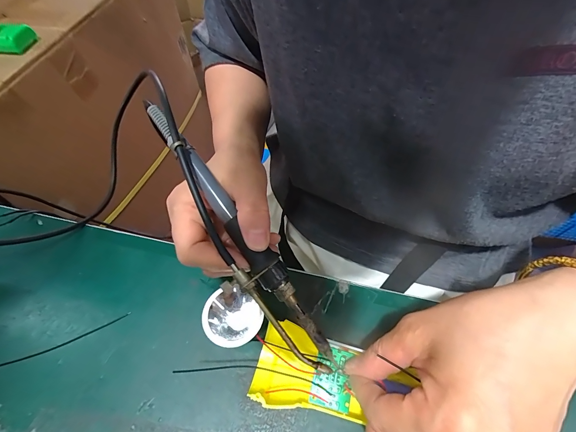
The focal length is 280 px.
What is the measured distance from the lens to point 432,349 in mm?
141

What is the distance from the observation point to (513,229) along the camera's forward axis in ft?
0.83

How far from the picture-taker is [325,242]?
1.062 feet

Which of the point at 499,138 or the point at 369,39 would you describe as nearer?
the point at 499,138

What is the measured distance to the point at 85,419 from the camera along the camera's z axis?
0.20m

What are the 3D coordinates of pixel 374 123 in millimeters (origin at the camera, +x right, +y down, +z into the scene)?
(68, -72, 220)

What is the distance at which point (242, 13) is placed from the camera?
0.26 meters

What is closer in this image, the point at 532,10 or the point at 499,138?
the point at 532,10

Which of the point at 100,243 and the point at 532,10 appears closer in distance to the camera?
the point at 532,10

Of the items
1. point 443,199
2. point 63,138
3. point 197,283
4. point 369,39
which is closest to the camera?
point 369,39

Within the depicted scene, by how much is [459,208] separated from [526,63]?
10.3cm

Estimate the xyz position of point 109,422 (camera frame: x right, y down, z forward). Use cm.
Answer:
(-12.4, 14.4, 19.7)

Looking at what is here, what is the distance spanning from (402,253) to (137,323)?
0.852ft

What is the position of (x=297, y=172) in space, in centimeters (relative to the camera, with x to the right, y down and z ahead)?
(1.0, -4.4, 28.2)

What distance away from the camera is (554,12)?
0.13 m

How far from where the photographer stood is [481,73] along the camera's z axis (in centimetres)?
16.2

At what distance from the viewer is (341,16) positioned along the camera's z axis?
0.636ft

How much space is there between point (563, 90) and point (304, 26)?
0.511 feet

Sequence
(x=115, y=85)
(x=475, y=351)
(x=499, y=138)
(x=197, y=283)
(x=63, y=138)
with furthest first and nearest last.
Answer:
(x=115, y=85), (x=63, y=138), (x=197, y=283), (x=499, y=138), (x=475, y=351)

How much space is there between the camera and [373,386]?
0.520ft

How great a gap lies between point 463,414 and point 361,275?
0.20 m

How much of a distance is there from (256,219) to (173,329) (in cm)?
12.8

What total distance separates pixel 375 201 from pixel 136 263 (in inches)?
8.77
